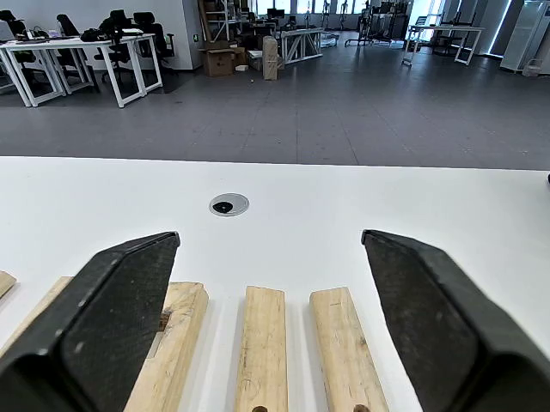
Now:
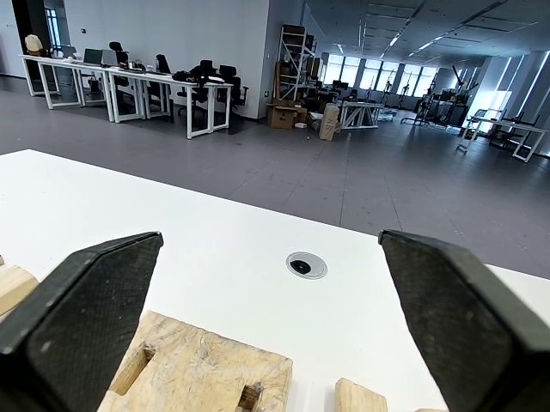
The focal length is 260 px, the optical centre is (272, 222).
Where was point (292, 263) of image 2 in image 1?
[215, 206]
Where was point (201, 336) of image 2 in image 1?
hidden
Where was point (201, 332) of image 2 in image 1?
hidden
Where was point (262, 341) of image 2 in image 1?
[186, 275]
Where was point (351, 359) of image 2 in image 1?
[265, 270]
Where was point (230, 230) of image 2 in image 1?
[154, 189]
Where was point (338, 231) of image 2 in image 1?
[262, 167]
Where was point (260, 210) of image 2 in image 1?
[185, 164]
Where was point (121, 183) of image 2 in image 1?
[33, 167]
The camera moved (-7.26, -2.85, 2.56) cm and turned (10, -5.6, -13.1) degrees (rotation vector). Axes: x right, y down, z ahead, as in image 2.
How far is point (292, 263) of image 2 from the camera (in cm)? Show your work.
In image 1: (215, 206)
Lens distortion: small
Without the rotation = (215, 206) rotated by (-10, 5.6, 13.1) degrees = (241, 242)
Parallax in x = 241 − 292 = -51 px
Pixels from centre = 241 − 272 = -31 px
Depth = (focal length × move right − pixels from centre × move ahead) / parallax = (260 × (-7.26) − (-31) × 2.56) / (-51) = (-1887.6 − (-79.36)) / (-51) = -1808.24 / (-51) = 35.5 cm
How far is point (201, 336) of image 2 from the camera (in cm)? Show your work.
In image 1: hidden, so can't triangulate
Estimated depth ≈ 22.0 cm
